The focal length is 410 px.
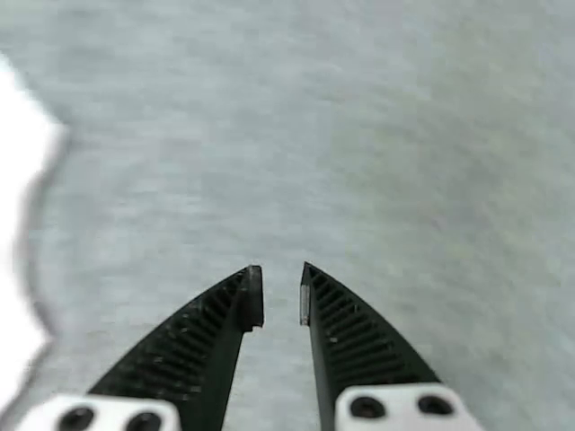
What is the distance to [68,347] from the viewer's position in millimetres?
233

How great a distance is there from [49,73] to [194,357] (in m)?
0.213

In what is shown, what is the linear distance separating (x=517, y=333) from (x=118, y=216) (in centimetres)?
24.4

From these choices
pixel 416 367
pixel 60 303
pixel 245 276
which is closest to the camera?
pixel 416 367

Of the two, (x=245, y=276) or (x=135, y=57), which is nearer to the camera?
(x=245, y=276)

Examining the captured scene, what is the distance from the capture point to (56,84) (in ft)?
0.769

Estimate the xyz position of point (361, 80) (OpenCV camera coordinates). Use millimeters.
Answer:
(50, -77, 241)

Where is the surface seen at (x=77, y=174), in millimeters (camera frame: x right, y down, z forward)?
(-113, -21, 233)

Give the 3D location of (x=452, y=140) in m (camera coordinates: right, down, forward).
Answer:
(0.104, -0.042, 0.243)

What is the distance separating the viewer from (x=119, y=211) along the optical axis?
235 millimetres

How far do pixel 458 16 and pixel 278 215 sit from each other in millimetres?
159

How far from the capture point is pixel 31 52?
23.5cm

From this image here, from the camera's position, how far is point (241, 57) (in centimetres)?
23.9

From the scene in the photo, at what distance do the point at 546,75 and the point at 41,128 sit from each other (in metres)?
0.296

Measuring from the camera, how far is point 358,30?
9.51 inches

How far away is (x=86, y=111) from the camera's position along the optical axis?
23.5 centimetres

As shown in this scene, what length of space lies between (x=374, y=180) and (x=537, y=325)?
0.428 ft

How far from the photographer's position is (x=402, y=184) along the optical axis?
241mm

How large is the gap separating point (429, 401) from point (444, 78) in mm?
214

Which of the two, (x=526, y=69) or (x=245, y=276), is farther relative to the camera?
(x=526, y=69)

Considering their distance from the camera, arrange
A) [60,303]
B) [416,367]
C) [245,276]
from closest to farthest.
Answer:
[416,367]
[245,276]
[60,303]

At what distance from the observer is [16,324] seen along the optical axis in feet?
0.759

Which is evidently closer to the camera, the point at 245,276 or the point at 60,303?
the point at 245,276
